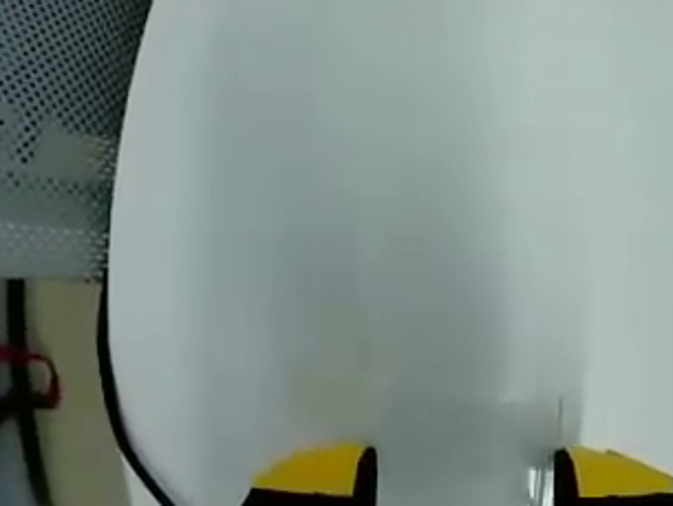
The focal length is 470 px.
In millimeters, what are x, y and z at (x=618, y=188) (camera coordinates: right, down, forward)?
(75, -18, 109)

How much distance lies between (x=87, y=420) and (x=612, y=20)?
0.22m

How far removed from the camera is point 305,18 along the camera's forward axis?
13.6 centimetres

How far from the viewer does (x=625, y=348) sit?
0.11 metres

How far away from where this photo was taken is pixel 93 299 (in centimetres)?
15.2

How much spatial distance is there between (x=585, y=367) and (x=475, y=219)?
5.0 cm

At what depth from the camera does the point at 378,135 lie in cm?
12.7

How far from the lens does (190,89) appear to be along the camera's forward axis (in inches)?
5.70

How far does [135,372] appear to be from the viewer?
5.69 inches

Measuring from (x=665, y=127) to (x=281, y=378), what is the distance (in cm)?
13.3

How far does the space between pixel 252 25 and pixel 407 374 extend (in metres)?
0.12

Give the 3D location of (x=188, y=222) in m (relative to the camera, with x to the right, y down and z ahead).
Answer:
(-0.047, -0.009, 0.141)

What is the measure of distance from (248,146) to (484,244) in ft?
0.24

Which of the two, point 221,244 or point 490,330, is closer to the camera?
point 490,330

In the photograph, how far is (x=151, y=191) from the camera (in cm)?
14.6

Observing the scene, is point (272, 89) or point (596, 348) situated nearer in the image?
point (596, 348)

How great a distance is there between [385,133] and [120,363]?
0.378 ft

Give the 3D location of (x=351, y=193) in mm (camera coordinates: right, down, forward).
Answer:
(4, -16, 128)

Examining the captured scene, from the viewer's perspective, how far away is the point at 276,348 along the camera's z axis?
131 mm

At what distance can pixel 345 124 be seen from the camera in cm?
13.0
